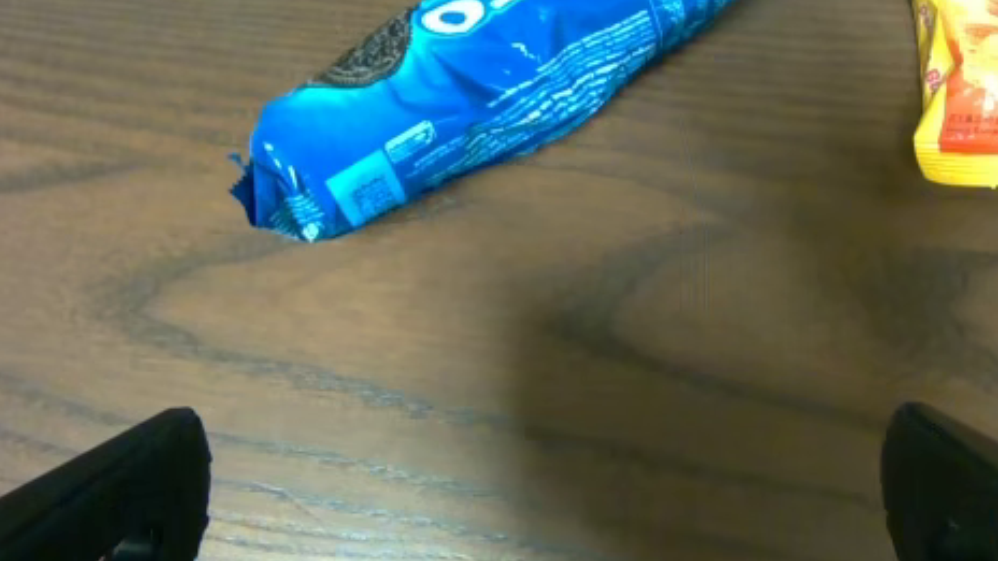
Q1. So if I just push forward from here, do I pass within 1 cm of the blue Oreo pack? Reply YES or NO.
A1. NO

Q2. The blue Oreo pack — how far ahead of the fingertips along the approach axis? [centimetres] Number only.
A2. 11.8

